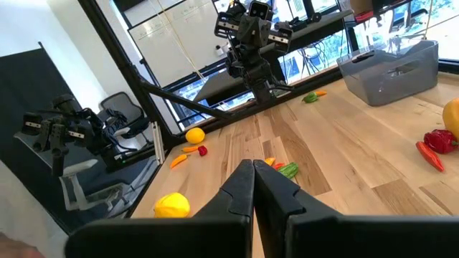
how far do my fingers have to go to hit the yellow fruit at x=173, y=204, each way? About 0.114 m to the left, 0.201 m down and 0.229 m forward.
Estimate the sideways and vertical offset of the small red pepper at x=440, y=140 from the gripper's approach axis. Aligning the claw with the small red pepper at x=440, y=140 in gripper coordinates takes 0.257 m to the right and 0.062 m down.
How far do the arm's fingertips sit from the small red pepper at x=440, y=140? I estimate 0.320 m.
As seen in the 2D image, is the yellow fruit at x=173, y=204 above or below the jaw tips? The yellow fruit at x=173, y=204 appears below the jaw tips in the 2D image.
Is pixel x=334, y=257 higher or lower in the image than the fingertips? In the image, pixel x=334, y=257 appears lower than the fingertips.
